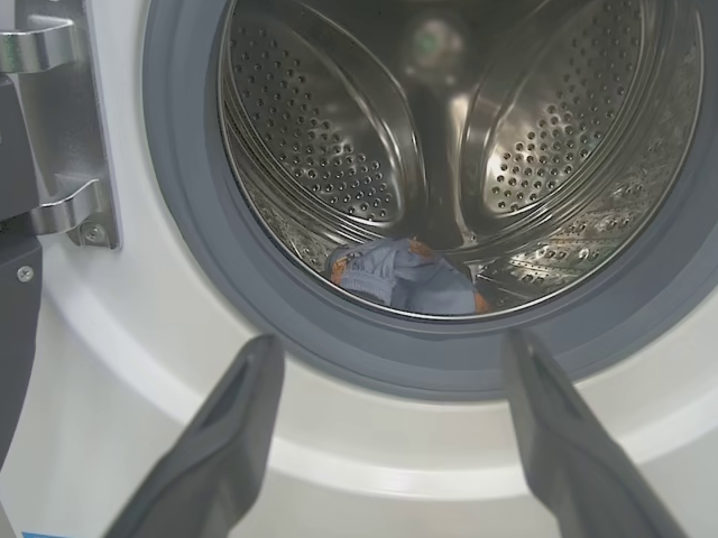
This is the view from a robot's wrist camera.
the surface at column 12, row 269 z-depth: 24.4 cm
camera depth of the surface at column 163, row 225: 29.1 cm
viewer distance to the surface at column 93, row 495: 38.3 cm
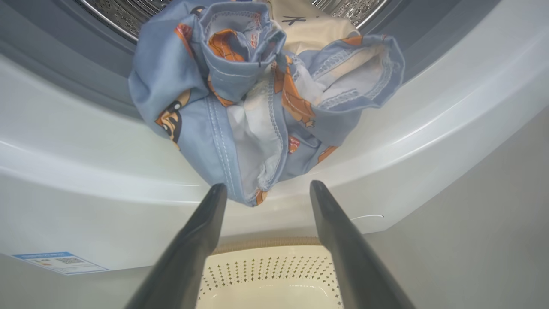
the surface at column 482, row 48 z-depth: 13.7 cm
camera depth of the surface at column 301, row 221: 26.1 cm
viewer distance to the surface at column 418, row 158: 20.0 cm
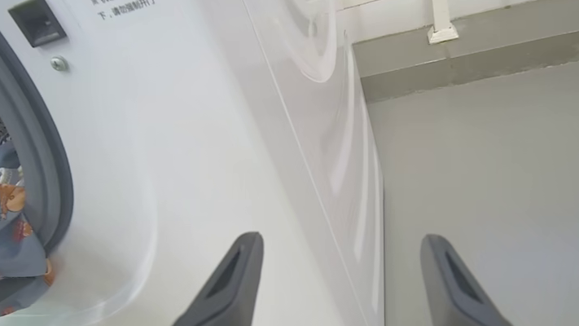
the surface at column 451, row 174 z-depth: 58.6 cm
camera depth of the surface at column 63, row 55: 19.7 cm
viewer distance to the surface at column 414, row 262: 49.8 cm
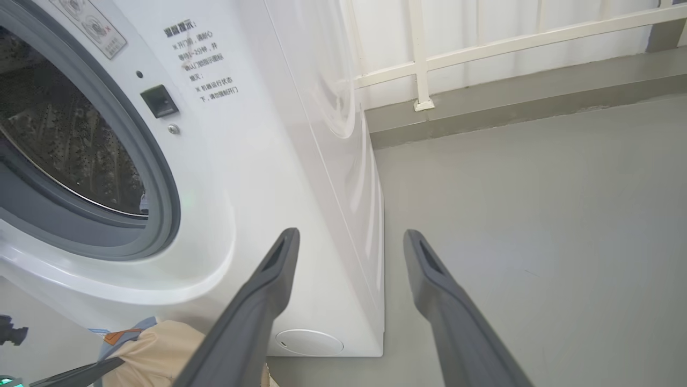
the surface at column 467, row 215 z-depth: 53.8 cm
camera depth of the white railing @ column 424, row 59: 70.4 cm
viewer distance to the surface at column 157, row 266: 30.6 cm
